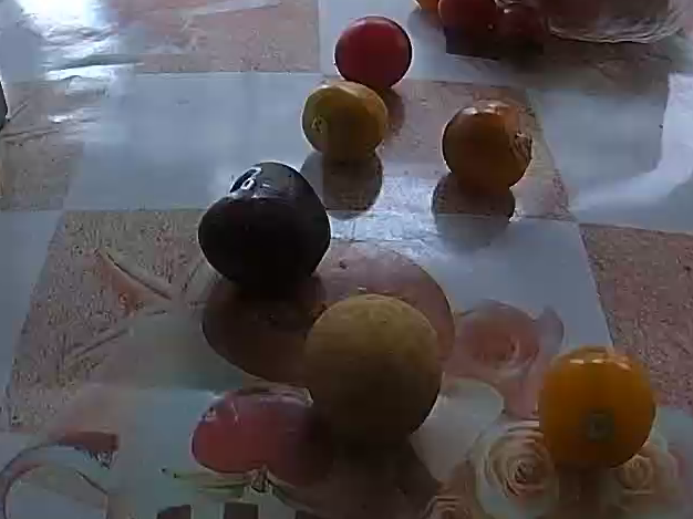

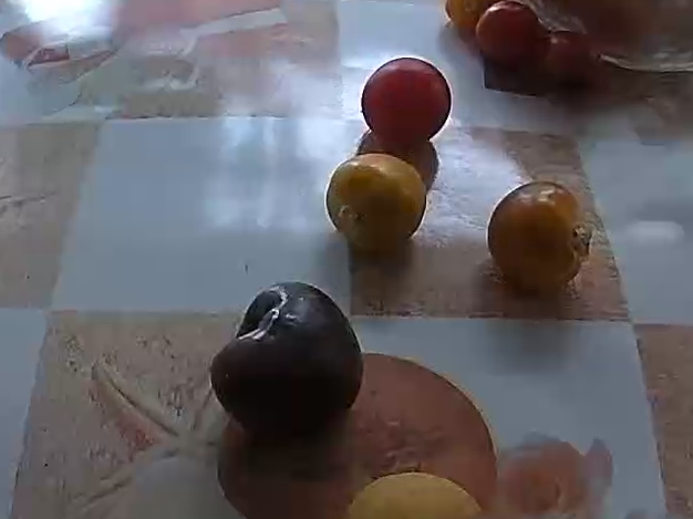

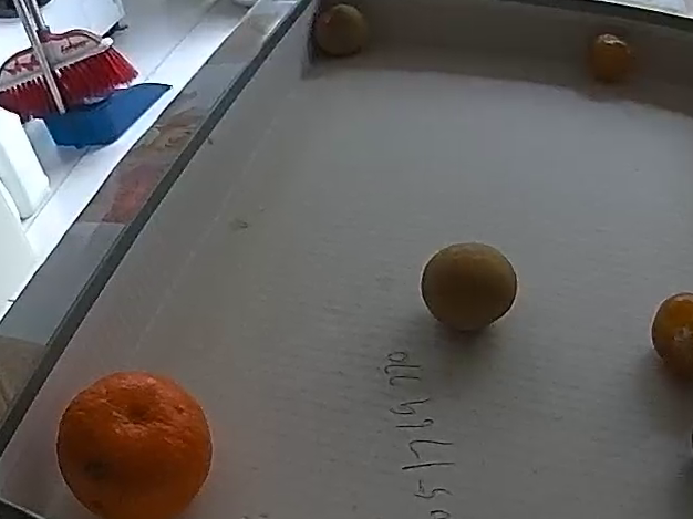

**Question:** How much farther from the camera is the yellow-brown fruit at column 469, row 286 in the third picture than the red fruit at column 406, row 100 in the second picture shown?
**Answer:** 2.7cm.

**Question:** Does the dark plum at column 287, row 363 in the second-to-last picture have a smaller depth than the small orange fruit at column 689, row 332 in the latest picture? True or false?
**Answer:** True.

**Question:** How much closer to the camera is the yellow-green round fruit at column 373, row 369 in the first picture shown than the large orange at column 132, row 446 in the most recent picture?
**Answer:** 4.0cm.

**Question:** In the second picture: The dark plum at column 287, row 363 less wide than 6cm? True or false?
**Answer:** True.

